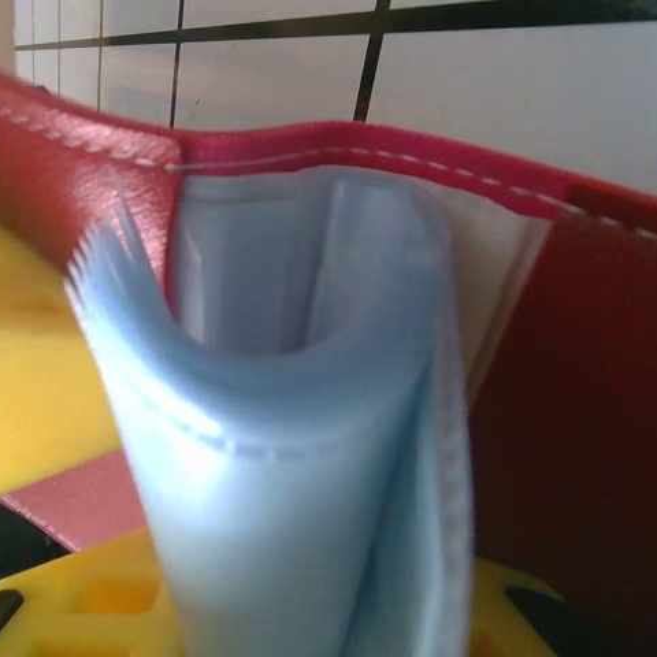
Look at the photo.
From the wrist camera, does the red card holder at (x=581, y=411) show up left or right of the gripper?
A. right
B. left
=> A.
